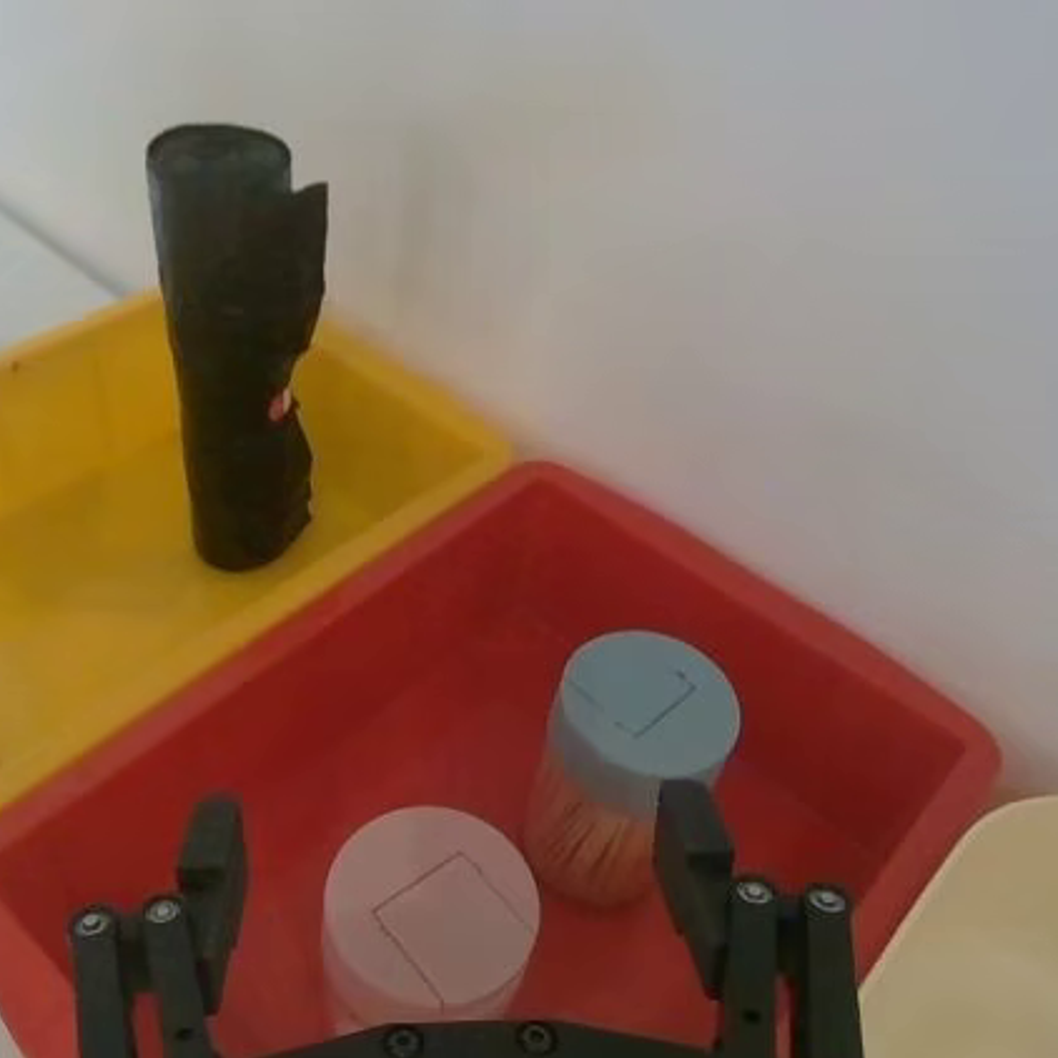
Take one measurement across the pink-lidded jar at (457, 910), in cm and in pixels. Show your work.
Real span ≈ 4.9 cm
Edges: (322, 925), (539, 902)
Span in the image = √((539 − 322)² + (925 − 902)²) = 218 px
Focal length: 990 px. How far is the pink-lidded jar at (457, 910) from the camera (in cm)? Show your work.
Depth = focal length × real span / span in the image = 990 × 4.9 / 218 = 22.3 cm
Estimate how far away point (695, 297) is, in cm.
30.2
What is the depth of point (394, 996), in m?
0.21
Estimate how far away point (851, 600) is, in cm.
31.5
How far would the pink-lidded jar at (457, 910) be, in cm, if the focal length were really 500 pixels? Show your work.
Depth = focal length × real span / span in the image = 500 × 4.9 / 218 = 11.2 cm
